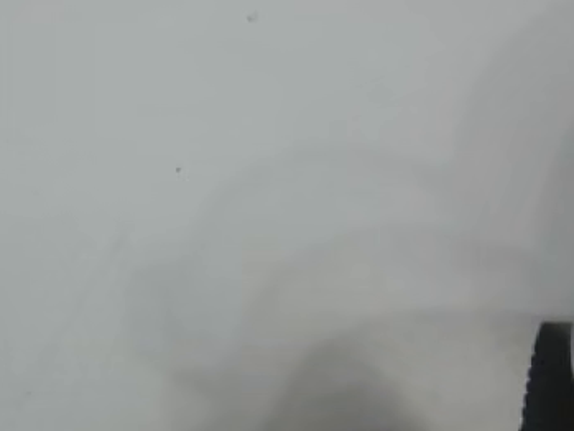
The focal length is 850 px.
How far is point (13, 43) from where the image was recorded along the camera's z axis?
9.04 inches

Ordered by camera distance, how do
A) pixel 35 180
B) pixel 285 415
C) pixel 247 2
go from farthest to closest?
pixel 247 2 > pixel 35 180 > pixel 285 415

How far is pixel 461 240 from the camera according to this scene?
0.610ft

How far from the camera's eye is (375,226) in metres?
0.19

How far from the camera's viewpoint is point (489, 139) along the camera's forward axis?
207 millimetres

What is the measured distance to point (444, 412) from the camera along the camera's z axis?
0.16 metres

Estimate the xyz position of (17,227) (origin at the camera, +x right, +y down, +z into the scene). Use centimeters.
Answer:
(-6.0, 0.3, 18.7)

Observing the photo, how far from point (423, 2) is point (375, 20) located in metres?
0.02

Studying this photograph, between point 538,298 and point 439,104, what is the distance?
0.06 meters

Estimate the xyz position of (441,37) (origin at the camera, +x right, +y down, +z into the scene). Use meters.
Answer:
(0.042, -0.049, 0.234)

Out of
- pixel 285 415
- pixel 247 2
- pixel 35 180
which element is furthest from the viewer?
pixel 247 2

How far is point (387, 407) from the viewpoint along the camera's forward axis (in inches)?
6.29

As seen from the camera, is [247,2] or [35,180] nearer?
[35,180]

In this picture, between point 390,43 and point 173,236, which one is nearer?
point 173,236

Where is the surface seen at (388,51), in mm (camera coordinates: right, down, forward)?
(27, -44, 229)

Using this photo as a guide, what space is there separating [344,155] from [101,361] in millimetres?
76

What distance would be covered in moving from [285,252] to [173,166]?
3.7cm

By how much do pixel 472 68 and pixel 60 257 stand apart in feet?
0.38

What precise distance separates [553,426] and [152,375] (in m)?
0.08

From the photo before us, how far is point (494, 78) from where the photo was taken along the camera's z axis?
22.2 centimetres

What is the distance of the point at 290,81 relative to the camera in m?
0.22

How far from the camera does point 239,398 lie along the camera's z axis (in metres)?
0.16

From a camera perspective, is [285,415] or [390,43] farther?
[390,43]
